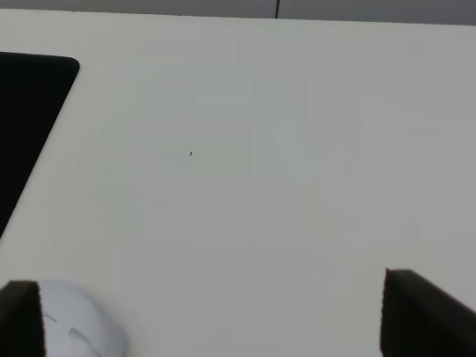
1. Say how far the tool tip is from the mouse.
26.3 cm
